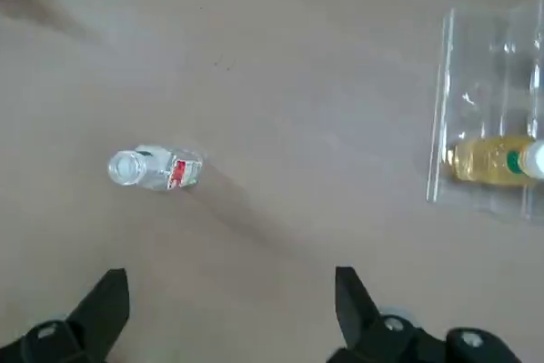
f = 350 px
Q1. How far do the arm's fingertips sit from the drink at 156,167? (in inches) Format: JSON
A1. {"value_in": 12.8}

